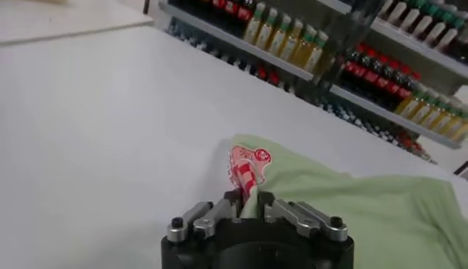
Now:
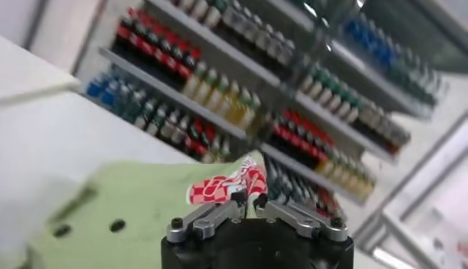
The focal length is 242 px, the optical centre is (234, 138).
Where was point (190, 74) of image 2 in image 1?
[250, 16]
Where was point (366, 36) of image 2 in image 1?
out of view
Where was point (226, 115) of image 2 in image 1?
[290, 57]
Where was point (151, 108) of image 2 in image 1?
hidden
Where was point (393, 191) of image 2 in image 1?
out of view
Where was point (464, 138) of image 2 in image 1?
out of view
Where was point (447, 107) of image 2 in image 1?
out of view
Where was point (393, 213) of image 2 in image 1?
out of view
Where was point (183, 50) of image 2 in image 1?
out of view
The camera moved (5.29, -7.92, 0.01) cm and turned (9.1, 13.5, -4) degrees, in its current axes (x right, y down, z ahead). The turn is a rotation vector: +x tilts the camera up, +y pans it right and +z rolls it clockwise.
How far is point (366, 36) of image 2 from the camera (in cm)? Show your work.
Match in image 1: out of view, so can't triangulate
Depth by eye ≈ 137.8 cm
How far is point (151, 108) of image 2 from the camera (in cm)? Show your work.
Match in image 1: hidden, so can't triangulate
Depth by eye ≈ 136.2 cm
